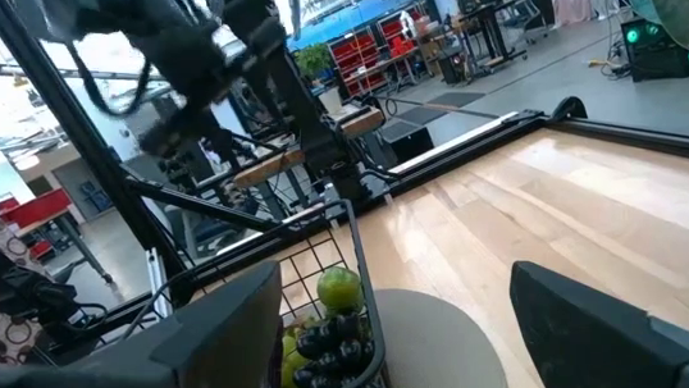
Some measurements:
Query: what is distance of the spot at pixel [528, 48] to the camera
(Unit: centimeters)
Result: 534.3
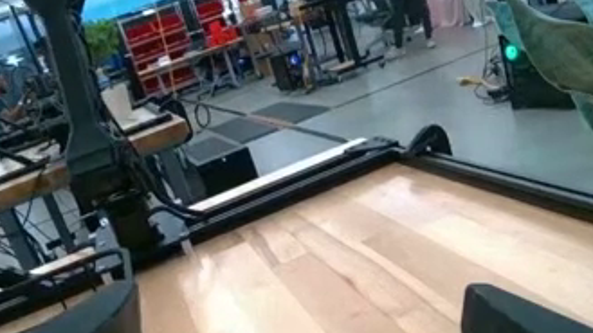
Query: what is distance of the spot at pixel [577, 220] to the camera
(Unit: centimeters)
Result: 52.6
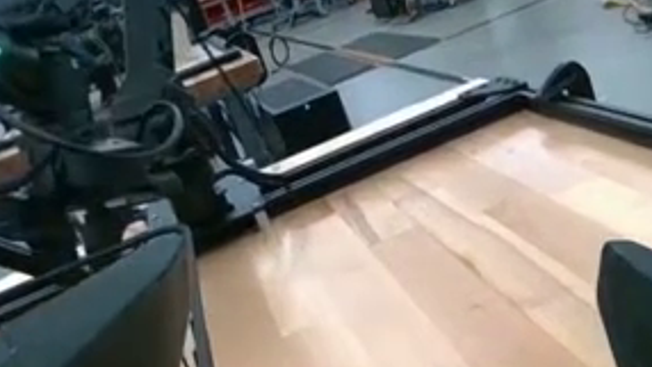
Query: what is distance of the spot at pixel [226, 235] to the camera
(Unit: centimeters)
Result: 77.8
